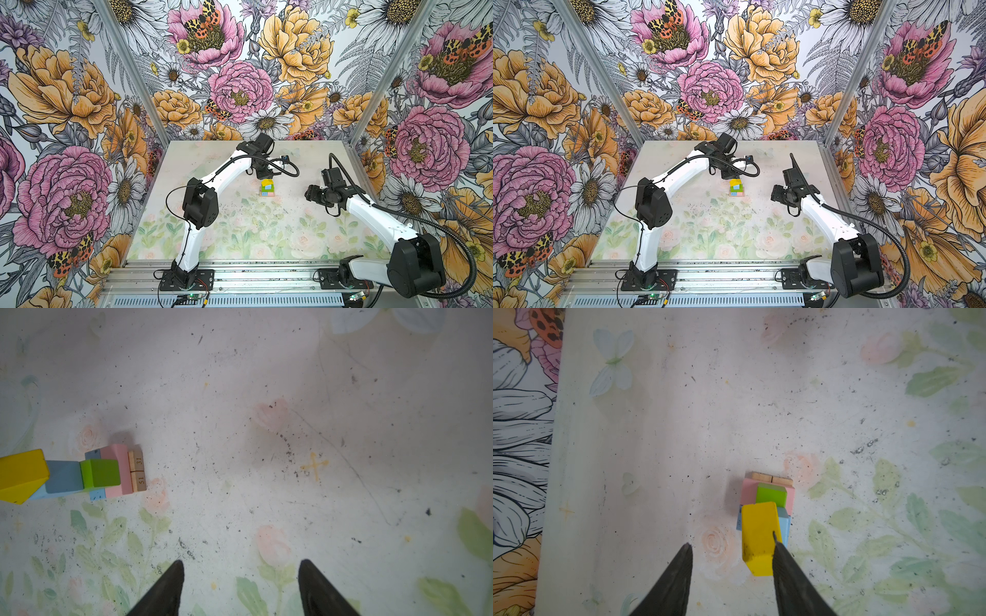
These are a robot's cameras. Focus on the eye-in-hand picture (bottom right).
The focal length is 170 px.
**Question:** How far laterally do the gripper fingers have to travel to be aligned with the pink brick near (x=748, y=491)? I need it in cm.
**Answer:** 1.9 cm to the right, roughly.

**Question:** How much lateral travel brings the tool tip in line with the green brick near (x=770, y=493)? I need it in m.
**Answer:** Probably 0.038 m to the right.

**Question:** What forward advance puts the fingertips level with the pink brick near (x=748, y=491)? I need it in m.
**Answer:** The pink brick near (x=748, y=491) is 0.104 m ahead.

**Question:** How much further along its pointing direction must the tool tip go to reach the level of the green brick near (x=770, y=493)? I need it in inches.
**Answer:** 3.0 in along the approach axis.

